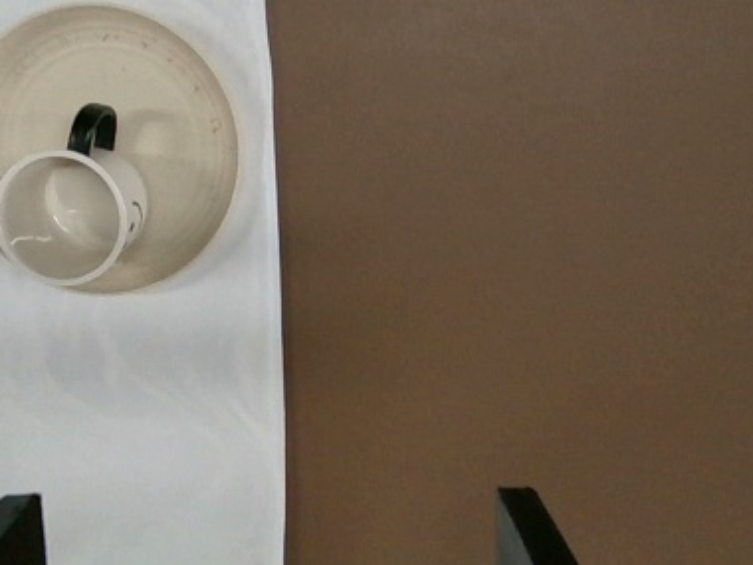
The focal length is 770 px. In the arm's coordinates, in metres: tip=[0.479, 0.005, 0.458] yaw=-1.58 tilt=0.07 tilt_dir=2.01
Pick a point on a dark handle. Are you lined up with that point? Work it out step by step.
Dark handle: pixel (94, 127)
Going straight down, the gripper lands at: (336, 216)
Error right in the image ≈ -0.170 m
Error up in the image ≈ 0.075 m
Image right, in the arm's axes = (cos(yaw), sin(yaw)) = (cos(-1.58), sin(-1.58)) = (-0.009, -1.000)
Image up, in the arm's axes = (-sin(yaw), cos(yaw)) = (1.000, -0.009)
Move = error right * image right + error up * image up = -0.170 * (-0.009, -1.000) + 0.075 * (1.000, -0.009) = (0.077, 0.169) m
New position = tip + move = (0.479, 0.005) + (0.077, 0.169) = (0.556, 0.174) m
Length of the move = sqrt(0.077^2 + 0.169^2) = 0.186 m
Lined up (within 0.02 m)? 0.186 >= 0.02, so no
